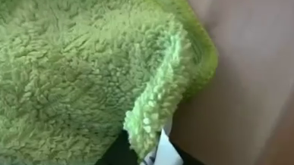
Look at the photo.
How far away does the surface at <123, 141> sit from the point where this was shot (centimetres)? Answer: 8.6 cm or so.
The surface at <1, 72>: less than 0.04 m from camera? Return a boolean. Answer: false
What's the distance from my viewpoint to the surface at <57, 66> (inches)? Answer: That's 4.0 in.
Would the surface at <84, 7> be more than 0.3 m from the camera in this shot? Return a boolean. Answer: false
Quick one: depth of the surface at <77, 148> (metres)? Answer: 0.101 m.
